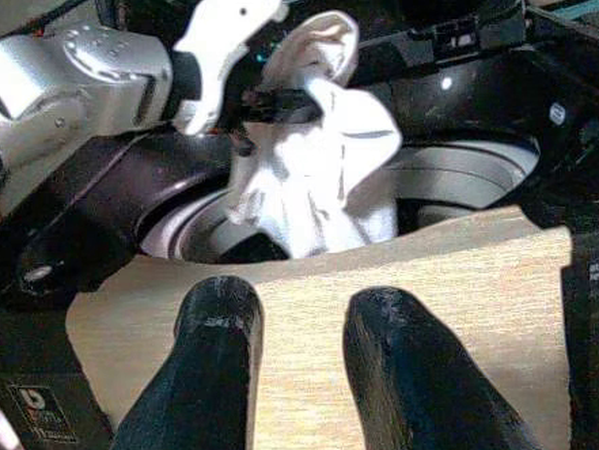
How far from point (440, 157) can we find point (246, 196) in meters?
0.256

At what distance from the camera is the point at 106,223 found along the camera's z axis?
0.586 metres

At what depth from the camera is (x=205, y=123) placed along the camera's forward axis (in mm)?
386

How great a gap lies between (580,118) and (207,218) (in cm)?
39.5

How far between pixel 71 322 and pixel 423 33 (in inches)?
18.34

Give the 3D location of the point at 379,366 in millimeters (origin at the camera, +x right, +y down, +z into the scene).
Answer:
(11, 20, 79)

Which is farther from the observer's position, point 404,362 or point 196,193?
point 196,193

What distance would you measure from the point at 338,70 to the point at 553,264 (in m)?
0.207

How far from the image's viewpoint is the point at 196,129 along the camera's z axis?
391mm

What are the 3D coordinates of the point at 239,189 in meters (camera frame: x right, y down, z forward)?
(-0.055, -0.032, 0.499)

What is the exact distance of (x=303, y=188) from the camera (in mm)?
452

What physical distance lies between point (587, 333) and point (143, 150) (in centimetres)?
51.1

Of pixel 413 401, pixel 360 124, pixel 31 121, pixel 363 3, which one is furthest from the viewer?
pixel 363 3

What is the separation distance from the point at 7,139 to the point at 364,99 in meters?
0.247

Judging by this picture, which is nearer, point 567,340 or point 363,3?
point 567,340

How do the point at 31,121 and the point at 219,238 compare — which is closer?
the point at 31,121

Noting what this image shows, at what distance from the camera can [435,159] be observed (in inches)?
25.24

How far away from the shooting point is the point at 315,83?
0.419 m

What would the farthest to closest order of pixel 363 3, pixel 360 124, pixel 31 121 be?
1. pixel 363 3
2. pixel 360 124
3. pixel 31 121

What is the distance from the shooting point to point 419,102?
2.089 feet

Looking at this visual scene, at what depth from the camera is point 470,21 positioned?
607mm

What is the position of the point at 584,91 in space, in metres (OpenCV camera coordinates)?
(0.250, -0.117, 0.507)

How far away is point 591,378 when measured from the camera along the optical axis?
368 mm
